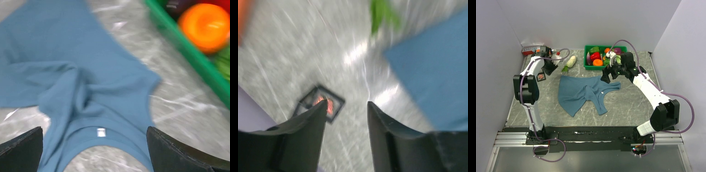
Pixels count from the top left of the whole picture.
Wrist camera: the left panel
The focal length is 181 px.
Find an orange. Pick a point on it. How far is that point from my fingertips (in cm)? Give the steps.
Where the fingertips would meet: pixel (94, 130), depth ≈ 14.9 cm
Orange: pixel (207, 25), depth ≈ 30.0 cm
Ahead = object depth - fingertip depth = 30.0 - 14.9 = 15.1 cm
Right of the fingertips ≈ 18.5 cm
Down from the fingertips ≈ -15.9 cm
Total distance = √(ahead² + right² + down²) = √(15.1² + 18.5² + (-15.9)²) = 28.7 cm
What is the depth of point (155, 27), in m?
0.36
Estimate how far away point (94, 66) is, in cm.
36.8
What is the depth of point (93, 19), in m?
0.38
